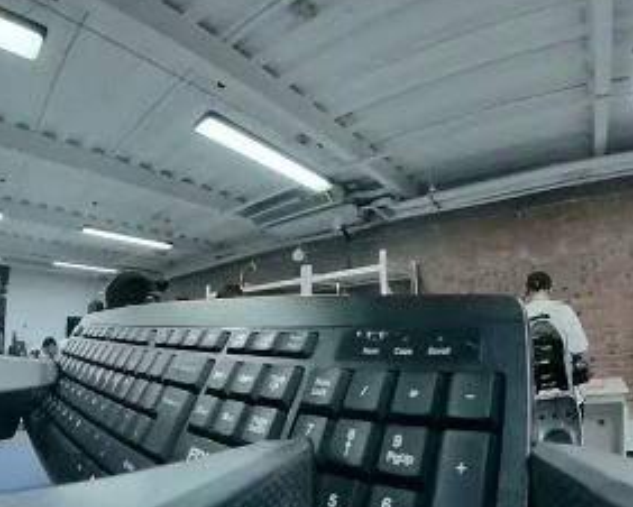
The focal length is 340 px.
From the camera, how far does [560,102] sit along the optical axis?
1961mm

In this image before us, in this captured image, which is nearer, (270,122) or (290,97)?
(290,97)

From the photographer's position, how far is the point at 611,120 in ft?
6.538

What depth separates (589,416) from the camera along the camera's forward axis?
1945 millimetres

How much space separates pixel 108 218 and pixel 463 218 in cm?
467.2

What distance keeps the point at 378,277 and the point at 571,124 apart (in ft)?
7.732

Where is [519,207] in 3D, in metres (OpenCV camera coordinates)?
(1.900, -0.478, 2.826)

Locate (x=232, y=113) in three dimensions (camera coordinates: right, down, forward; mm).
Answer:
(-666, -1053, 2587)

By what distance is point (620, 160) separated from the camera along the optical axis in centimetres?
193.6

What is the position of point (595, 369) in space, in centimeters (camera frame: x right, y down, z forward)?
(229.4, 97.9, 209.5)

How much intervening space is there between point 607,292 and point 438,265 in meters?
1.662

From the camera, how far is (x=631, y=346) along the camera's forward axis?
1.921 m

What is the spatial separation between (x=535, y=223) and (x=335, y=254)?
7.896 feet

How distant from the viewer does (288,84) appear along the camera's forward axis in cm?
227.5

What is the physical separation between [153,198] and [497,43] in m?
3.916

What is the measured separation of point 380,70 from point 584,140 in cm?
198.4

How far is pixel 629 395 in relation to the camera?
6.068 feet

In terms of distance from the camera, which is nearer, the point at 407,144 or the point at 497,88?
the point at 497,88

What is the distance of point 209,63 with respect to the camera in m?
1.845

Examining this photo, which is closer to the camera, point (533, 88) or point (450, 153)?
point (533, 88)

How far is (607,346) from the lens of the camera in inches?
81.44

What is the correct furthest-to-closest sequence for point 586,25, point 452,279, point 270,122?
1. point 452,279
2. point 270,122
3. point 586,25

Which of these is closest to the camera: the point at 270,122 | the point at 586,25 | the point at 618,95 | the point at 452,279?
the point at 586,25
